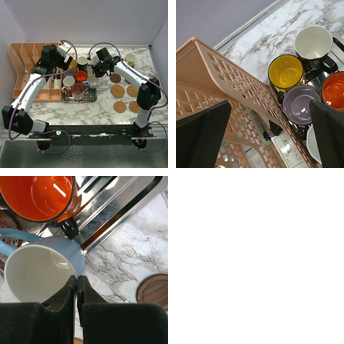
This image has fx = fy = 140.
the yellow cup seen at (286,73) L-R distance from jaws: right: 3.9 cm
the yellow cup seen at (286,73) ahead of fingertips along the tool axis: 21.0 cm
